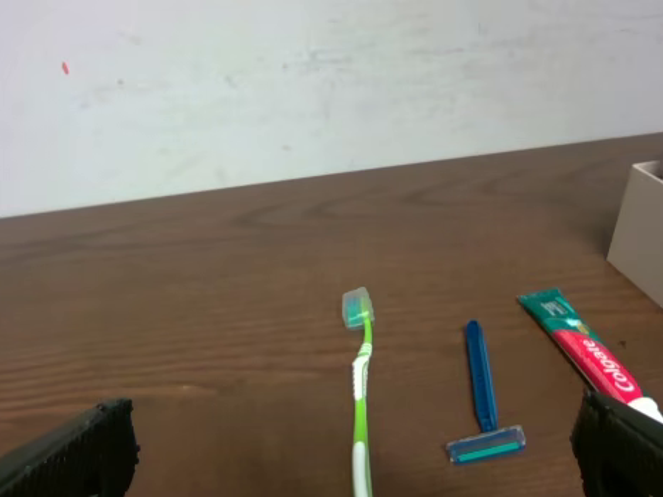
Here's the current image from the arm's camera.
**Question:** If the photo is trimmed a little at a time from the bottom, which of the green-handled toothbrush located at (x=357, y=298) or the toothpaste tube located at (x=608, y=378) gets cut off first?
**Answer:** The toothpaste tube

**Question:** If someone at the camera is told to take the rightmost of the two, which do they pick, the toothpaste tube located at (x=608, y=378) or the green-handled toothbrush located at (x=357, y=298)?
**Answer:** The toothpaste tube

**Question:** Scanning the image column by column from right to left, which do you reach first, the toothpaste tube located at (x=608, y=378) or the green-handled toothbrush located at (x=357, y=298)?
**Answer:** The toothpaste tube

